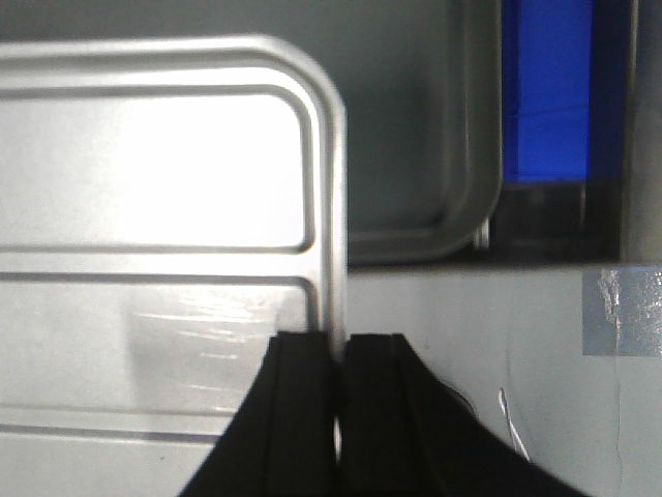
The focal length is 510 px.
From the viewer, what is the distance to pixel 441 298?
92.9 cm

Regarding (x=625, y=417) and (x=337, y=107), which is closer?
(x=337, y=107)

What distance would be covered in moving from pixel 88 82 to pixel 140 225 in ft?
0.12

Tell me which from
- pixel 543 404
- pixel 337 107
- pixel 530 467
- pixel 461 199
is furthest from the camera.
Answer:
pixel 543 404

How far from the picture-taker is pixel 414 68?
0.24 meters

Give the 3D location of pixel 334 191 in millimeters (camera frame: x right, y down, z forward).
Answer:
(1, -10, 127)

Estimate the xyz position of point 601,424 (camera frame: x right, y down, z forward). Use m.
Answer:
(0.480, 0.341, 0.914)

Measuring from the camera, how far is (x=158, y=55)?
0.12 m

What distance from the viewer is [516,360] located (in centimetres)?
91.2

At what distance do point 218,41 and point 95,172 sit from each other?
0.05 m

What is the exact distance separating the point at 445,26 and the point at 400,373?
0.19m

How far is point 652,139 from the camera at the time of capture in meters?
0.23

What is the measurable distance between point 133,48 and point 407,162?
0.478ft

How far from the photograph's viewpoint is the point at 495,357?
918 millimetres

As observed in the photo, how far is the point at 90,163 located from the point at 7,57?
0.03 metres

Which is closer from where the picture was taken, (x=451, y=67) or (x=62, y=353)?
(x=62, y=353)

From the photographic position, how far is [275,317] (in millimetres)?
132

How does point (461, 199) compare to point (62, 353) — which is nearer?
point (62, 353)

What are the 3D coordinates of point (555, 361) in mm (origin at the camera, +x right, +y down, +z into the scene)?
(397, 229, 907)

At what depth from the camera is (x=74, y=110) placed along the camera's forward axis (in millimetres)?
131

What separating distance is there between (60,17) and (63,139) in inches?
5.90

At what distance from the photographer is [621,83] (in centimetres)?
23.1

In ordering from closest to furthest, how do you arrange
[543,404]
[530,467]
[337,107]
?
[530,467] → [337,107] → [543,404]
